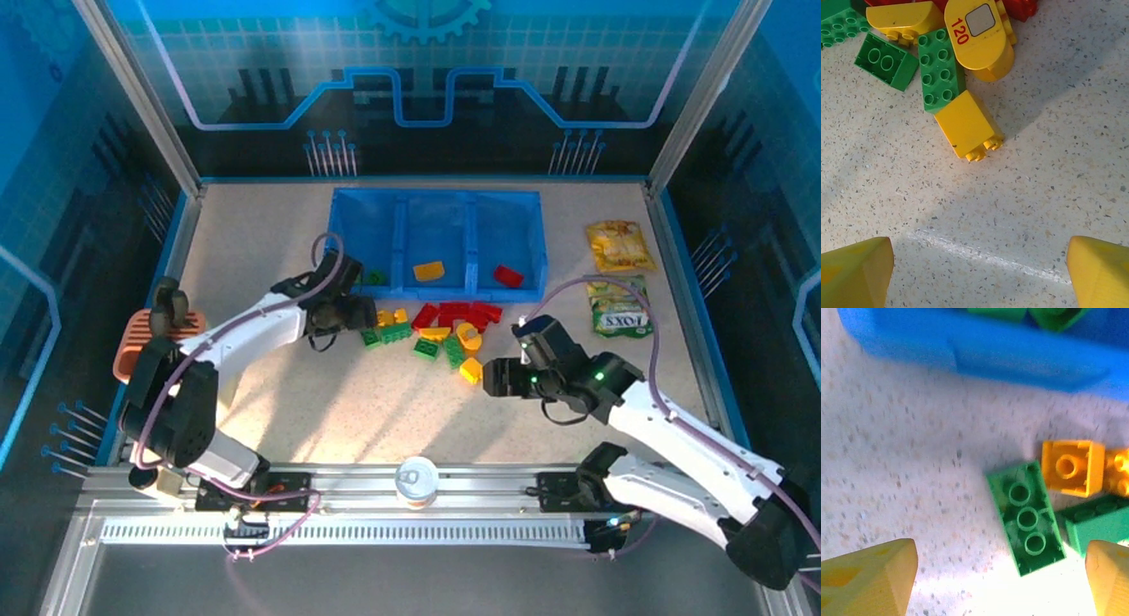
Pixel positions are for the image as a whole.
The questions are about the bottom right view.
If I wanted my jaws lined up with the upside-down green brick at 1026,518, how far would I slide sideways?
1.5 cm to the right
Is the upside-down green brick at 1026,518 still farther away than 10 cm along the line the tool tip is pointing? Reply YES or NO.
NO
